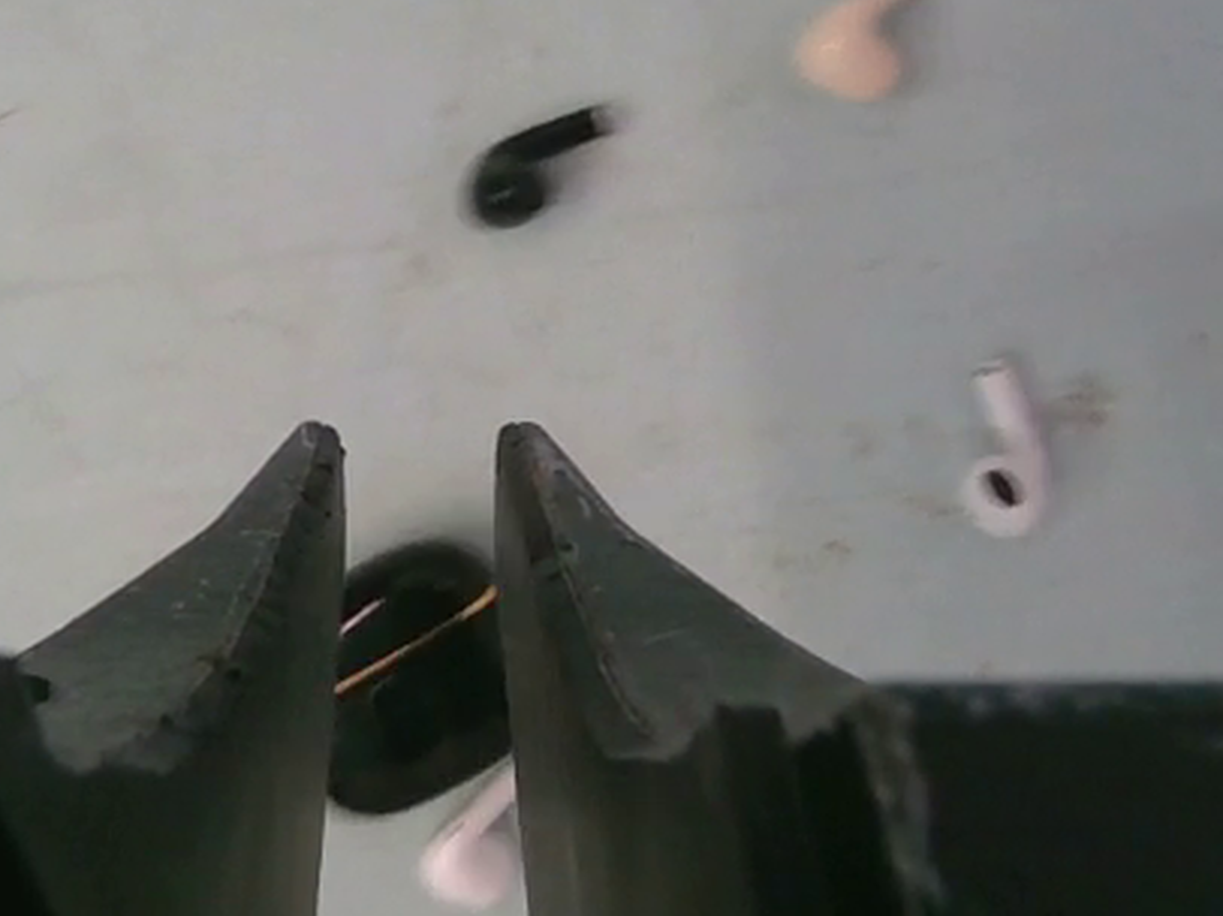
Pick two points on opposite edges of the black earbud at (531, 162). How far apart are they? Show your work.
Physical size ≈ 3.0 cm
Edges: (475, 219), (588, 106)
Apparent size = √((588 - 475)² + (219 - 106)²) = 160 px
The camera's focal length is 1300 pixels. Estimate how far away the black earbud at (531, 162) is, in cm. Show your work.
Distance = focal length · physical size / apparent size = 1300 · 3.0 / 160 = 24.4 cm
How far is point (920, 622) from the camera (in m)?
0.25
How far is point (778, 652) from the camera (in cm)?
8.3
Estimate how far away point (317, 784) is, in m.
0.13
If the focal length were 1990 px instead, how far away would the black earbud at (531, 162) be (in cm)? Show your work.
Distance = focal length · physical size / apparent size = 1990 · 3.0 / 160 = 37.3 cm
